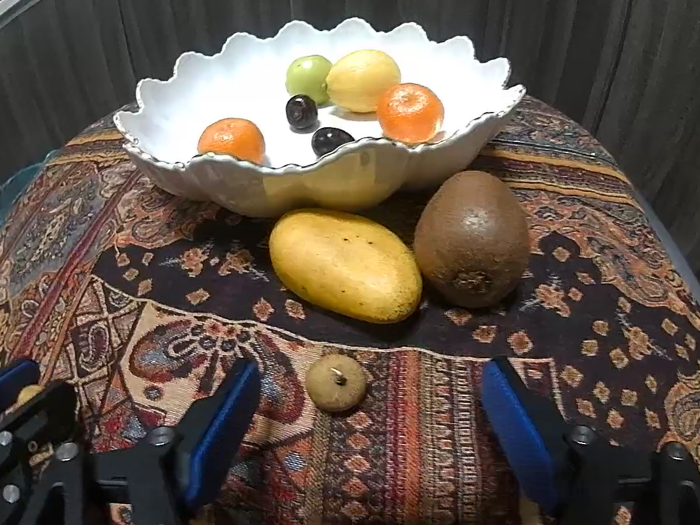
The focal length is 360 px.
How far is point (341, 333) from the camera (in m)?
0.159
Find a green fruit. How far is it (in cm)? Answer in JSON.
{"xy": [308, 73], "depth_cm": 27.4}
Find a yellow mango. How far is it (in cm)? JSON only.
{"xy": [334, 258], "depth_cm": 14.9}
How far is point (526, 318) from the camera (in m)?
0.162
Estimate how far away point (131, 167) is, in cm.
25.6
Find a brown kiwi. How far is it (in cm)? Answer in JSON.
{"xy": [471, 234], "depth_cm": 13.8}
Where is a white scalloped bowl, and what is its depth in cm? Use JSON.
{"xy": [240, 81], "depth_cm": 30.2}
